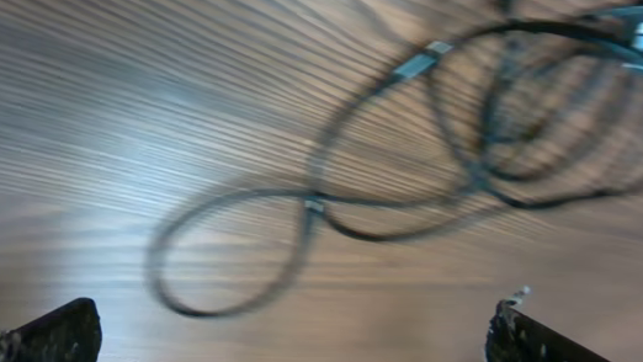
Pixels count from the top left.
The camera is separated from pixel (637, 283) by 478 mm.
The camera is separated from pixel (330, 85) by 212 mm.
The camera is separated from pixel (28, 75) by 167 mm.
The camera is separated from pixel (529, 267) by 388 mm.
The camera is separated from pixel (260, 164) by 231 mm.
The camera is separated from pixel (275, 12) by 182 mm.
